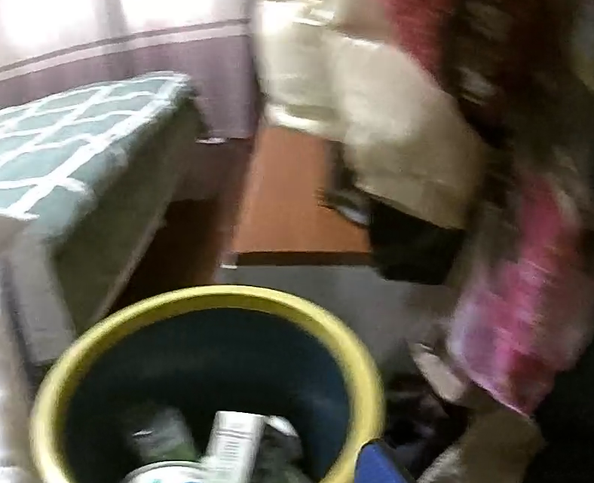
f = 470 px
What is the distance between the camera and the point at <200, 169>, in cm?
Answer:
That's 267.6 cm.
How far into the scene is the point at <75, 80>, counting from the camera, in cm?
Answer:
Around 274.0 cm.
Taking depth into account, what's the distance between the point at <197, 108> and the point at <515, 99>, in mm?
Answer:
My estimate is 2157 mm.
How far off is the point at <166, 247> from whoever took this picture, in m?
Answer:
Approximately 2.006 m.
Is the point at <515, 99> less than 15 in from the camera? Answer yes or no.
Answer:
yes
